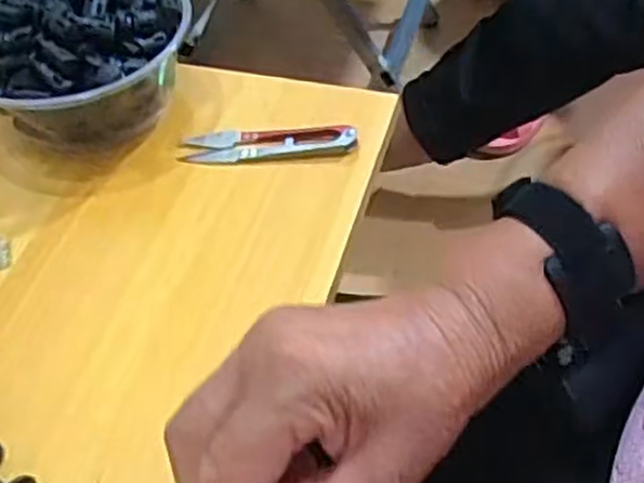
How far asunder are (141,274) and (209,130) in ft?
0.367

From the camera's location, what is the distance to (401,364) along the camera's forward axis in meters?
0.279

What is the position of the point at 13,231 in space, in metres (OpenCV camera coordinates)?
(-0.163, -0.006, 0.453)

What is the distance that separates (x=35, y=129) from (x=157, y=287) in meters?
0.144

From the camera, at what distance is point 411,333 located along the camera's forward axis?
0.291 metres

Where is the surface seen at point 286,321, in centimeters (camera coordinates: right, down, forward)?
(-1.2, 2.9, 29.5)

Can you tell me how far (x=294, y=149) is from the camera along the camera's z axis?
472 mm

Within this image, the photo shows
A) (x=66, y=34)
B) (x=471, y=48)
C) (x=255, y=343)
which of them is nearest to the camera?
(x=255, y=343)

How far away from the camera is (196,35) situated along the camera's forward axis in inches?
50.63

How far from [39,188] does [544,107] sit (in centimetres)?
63.7

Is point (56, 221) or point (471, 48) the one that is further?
point (471, 48)

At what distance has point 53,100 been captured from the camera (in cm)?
43.3

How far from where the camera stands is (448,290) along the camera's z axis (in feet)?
0.994

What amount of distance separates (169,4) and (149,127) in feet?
0.240

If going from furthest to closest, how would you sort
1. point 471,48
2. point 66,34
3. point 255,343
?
1. point 471,48
2. point 66,34
3. point 255,343

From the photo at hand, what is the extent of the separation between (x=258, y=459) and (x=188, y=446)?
0.102 ft

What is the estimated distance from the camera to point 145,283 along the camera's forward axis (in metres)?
0.427

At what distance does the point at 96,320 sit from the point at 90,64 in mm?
135

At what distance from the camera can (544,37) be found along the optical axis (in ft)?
2.883

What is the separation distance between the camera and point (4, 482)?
357 mm

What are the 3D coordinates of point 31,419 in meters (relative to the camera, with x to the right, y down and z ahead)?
(-0.127, 0.079, 0.378)

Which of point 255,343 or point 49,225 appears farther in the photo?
point 49,225
